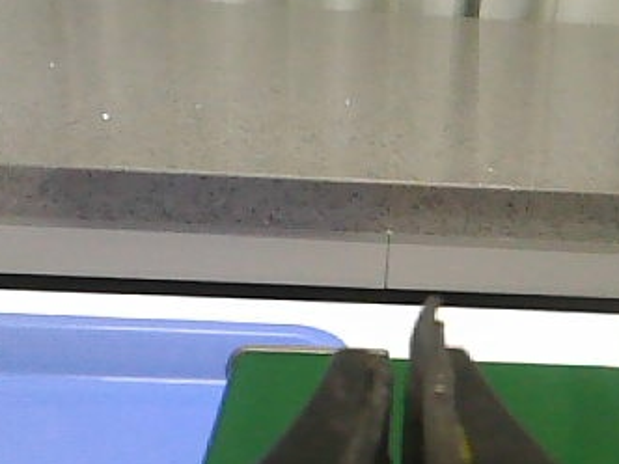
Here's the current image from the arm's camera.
Measured from the camera, the spot at pixel (140,233) sits behind the spot at pixel (178,412) by one hundred seventeen millimetres.
The distance between the camera and the spot at pixel (2,427) comes out to five hundred twenty-two millimetres.
Straight-line distance, the spot at pixel (127,129) to the spot at pixel (206,122): sixty millimetres.
Straight-line distance, the spot at pixel (461,164) to the spot at pixel (2,427): three hundred thirty-six millimetres.
The spot at pixel (140,233) and the spot at pixel (224,243) are fifty-seven millimetres apart.
In camera coordinates, the spot at pixel (127,129) has a depth of seven hundred one millimetres.
From the viewpoint of this photo, the spot at pixel (224,243) is six hundred forty-eight millimetres away.
The spot at pixel (206,122) lies at roughly seven hundred twenty-five millimetres from the camera.
